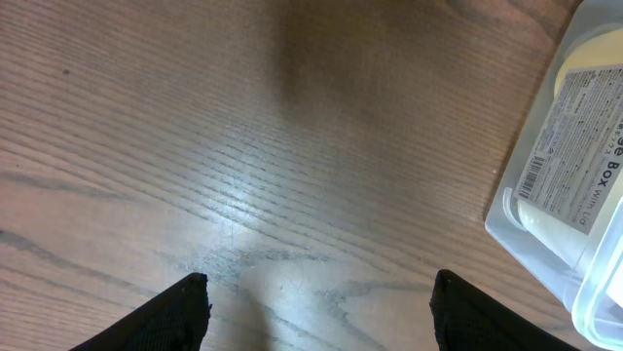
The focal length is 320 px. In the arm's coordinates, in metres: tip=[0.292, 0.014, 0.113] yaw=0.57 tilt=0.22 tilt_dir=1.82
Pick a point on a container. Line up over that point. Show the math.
Container: at (578, 286)
Spot straight below the gripper: (300, 181)
Error right in the image ≈ 0.128 m
Error up in the image ≈ -0.028 m
Image right, in the arm's axes = (cos(yaw), sin(yaw)) = (cos(0.57), sin(0.57)) = (0.842, 0.540)
Image up, in the arm's axes = (-sin(yaw), cos(yaw)) = (-0.540, 0.842)
Move = error right × image right + error up × image up = 0.128 × (0.842, 0.540) + (-0.028) × (-0.540, 0.842) = (0.123, 0.046) m
Goal = tip + move = (0.292, 0.014) + (0.123, 0.046) = (0.415, 0.060) m
Distance to move = √(0.123² + 0.046²) = 0.131 m
Lined up before moving (within 0.02 m)? 0.131 ≥ 0.02, so no
